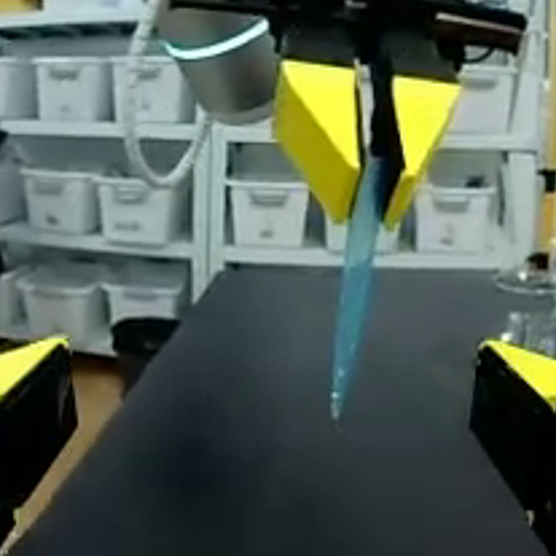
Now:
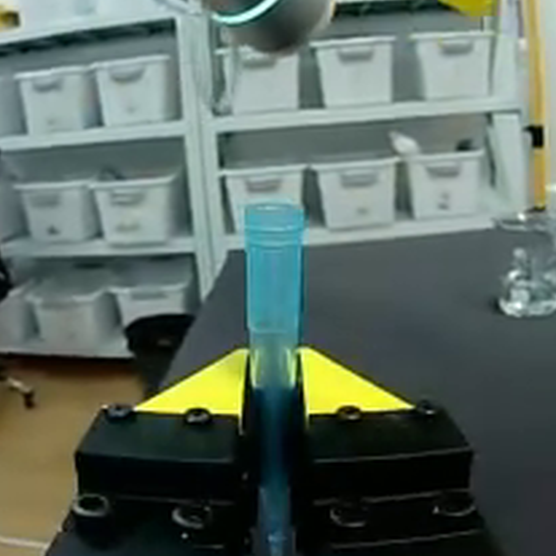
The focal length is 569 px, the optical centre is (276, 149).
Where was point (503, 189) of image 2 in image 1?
[510, 230]
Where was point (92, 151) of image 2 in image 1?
[101, 145]
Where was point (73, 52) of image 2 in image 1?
[94, 43]
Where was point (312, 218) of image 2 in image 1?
[313, 239]
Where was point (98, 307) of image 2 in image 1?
[88, 302]
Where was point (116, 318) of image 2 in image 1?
[105, 315]
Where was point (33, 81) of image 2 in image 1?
[50, 68]
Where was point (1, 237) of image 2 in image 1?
out of view
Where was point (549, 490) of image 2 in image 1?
out of view
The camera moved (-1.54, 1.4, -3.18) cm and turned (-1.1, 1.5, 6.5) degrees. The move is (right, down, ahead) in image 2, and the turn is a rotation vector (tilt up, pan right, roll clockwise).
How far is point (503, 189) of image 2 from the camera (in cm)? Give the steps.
In image 1: (510, 230)
Lens distortion: too large to triangulate
Estimated depth ≈ 226.1 cm
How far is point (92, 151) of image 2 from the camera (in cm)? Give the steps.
In image 1: (101, 145)
Lens distortion: too large to triangulate
Estimated depth ≈ 237.0 cm
